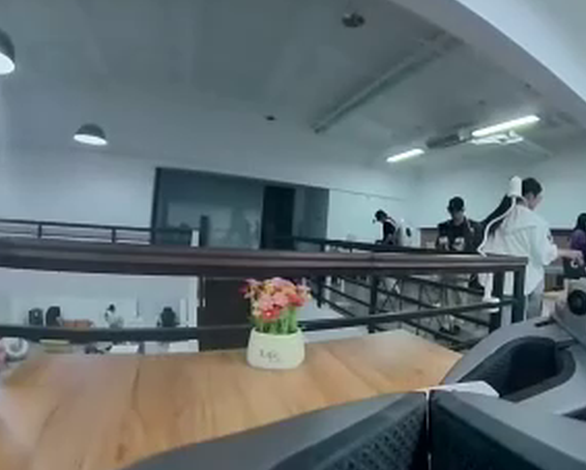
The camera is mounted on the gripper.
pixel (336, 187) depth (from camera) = 679 centimetres
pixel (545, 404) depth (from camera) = 11 centimetres
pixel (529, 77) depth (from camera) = 157 centimetres
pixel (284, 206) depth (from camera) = 713 centimetres
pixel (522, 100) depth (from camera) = 382 centimetres
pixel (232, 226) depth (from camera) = 731 centimetres
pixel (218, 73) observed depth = 546 centimetres
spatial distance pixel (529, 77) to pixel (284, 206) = 583 centimetres
